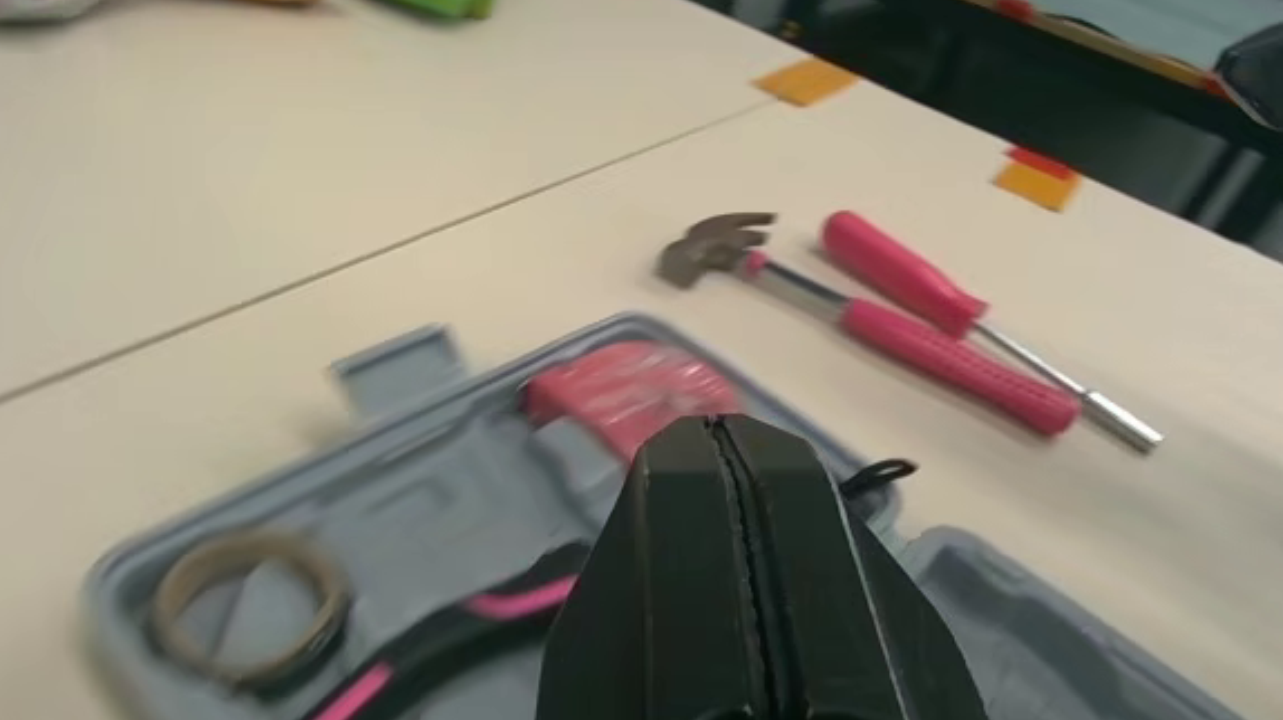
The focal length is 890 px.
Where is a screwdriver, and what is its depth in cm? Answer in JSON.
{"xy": [854, 242], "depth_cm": 41.9}
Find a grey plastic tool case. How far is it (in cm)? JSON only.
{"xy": [448, 497], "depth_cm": 24.2}
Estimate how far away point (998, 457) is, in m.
0.336
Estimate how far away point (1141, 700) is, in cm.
24.0
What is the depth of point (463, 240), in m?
0.366
